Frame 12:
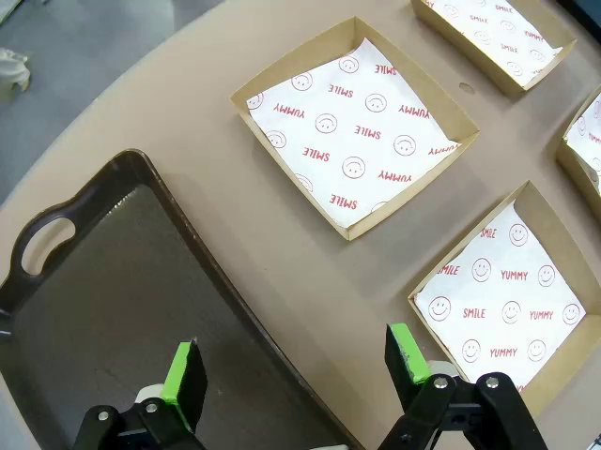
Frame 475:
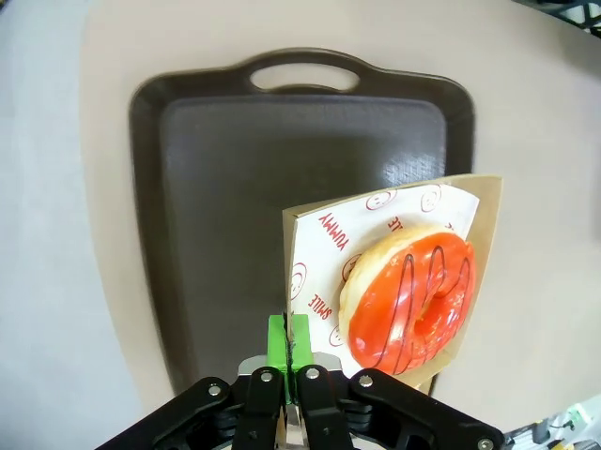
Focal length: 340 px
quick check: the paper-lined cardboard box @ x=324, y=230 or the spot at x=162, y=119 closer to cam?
The paper-lined cardboard box @ x=324, y=230
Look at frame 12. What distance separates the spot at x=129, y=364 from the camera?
About 245 millimeters
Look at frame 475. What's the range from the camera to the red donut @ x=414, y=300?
About 153 millimeters
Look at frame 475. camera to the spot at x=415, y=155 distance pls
About 284 millimeters
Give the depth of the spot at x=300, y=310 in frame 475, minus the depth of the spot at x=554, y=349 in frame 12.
-64 millimeters
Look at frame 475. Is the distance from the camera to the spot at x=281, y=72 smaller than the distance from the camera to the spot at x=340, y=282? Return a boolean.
False
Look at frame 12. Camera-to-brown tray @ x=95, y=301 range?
About 258 millimeters
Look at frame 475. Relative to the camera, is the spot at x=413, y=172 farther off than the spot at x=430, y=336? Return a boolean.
True
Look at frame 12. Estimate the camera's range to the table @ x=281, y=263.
About 250 millimeters
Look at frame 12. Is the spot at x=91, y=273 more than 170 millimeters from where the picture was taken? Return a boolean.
True
